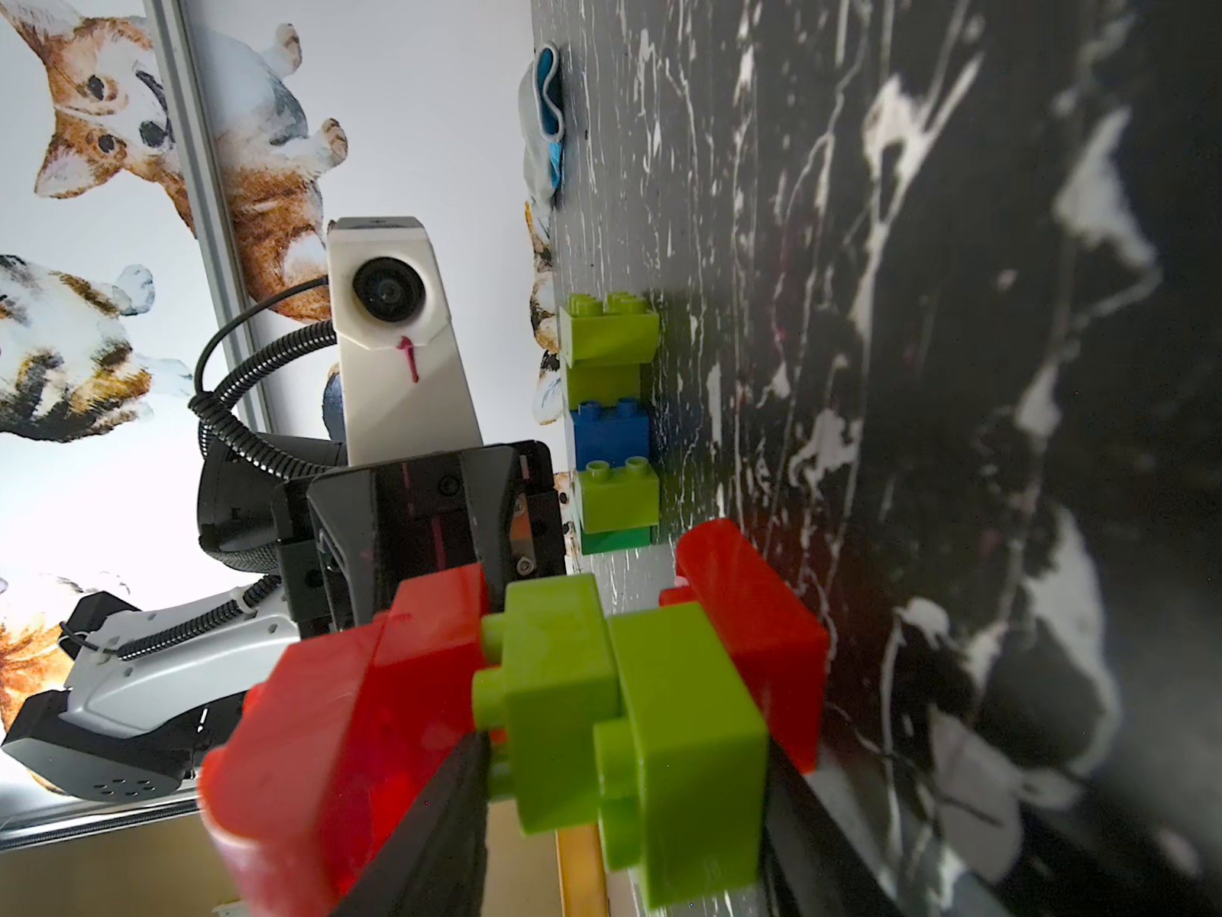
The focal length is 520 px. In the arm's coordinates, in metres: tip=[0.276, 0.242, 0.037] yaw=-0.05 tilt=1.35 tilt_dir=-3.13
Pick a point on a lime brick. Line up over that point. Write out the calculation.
Lime brick: at (682, 753)
Going straight down, the gripper lands at: (783, 724)
Offset right in the picture ≈ 0.019 m (measured in the arm's xy plane; from this camera angle, the point appears left of the landing spot)
Offset up in the picture ≈ 0.028 m (measured in the arm's xy plane; from this camera angle, the point appears below the landing spot)
Picture right, in the arm's axes = (cos(yaw), sin(yaw)) = (cos(-0.05), sin(-0.05)) = (0.999, -0.050)
Picture up, in the arm's axes = (-sin(yaw), cos(yaw)) = (0.050, 0.999)
Move = offset right × picture right + offset up × picture up = 0.019 × (0.999, -0.050) + 0.028 × (0.050, 0.999) = (0.020, 0.027) m
New position = tip + move = (0.276, 0.242) + (0.020, 0.027) = (0.296, 0.269) m
Distance to move = √(0.020² + 0.027²) = 0.034 m
Already lined up (within 0.02 m)? 0.034 ≥ 0.02, so no
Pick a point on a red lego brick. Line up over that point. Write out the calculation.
Red lego brick: at (774, 638)
Going straight down, the gripper lands at: (783, 724)
Offset right in the picture ≈ 0.005 m
Offset up in the picture ≈ 0.028 m
Picture right, in the arm's axes = (cos(yaw), sin(yaw)) = (cos(-0.05), sin(-0.05)) = (0.999, -0.050)
Picture up, in the arm's axes = (-sin(yaw), cos(yaw)) = (0.050, 0.999)
Move = offset right × picture right + offset up × picture up = 0.005 × (0.999, -0.050) + 0.028 × (0.050, 0.999) = (0.006, 0.028) m
New position = tip + move = (0.276, 0.242) + (0.006, 0.028) = (0.282, 0.270) m
Distance to move = √(0.006² + 0.028²) = 0.029 m
Already lined up (within 0.02 m)? 0.029 ≥ 0.02, so no
